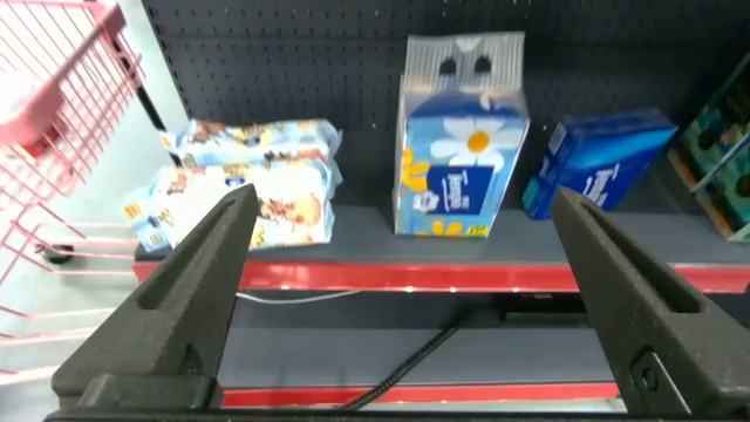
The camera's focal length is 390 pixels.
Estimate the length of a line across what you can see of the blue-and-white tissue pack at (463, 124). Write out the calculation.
Physical size ≈ 26.0 cm
Opposite edges: (456, 237), (469, 35)
Size in the image = √((469 - 456)² + (237 - 35)²) = 202 px
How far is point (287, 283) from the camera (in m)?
0.536
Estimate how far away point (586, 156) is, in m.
0.491
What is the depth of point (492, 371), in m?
0.837
